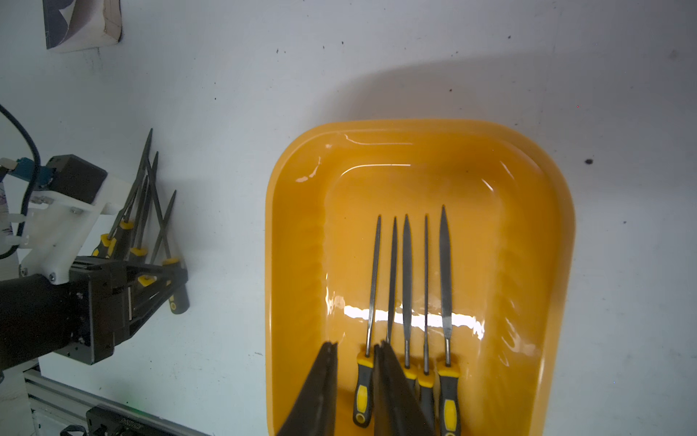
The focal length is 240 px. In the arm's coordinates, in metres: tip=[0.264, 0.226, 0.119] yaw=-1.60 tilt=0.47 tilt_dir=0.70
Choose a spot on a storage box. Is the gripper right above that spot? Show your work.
Storage box: pixel (277, 264)
Where the gripper would land: (394, 266)
Gap right in the picture ≈ -0.073 m
Gap up in the picture ≈ 0.011 m
Picture right, in the arm's axes = (cos(yaw), sin(yaw)) = (cos(-1.60), sin(-1.60)) = (-0.029, -1.000)
Picture up, in the arm's axes = (-sin(yaw), cos(yaw)) = (1.000, -0.029)
Move = gap right * picture right + gap up * picture up = -0.073 * (-0.029, -1.000) + 0.011 * (1.000, -0.029) = (0.013, 0.073) m
Goal = tip + move = (0.264, 0.226) + (0.013, 0.073) = (0.277, 0.299) m
Length of the move = sqrt(0.013^2 + 0.073^2) = 0.074 m
Lined up (within 0.02 m)? 0.074 >= 0.02, so no
